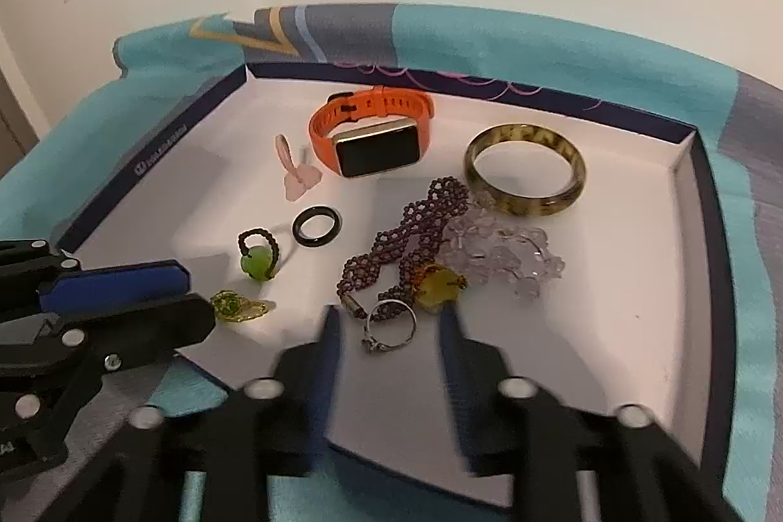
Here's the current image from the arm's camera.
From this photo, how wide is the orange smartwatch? Close to 61 mm.
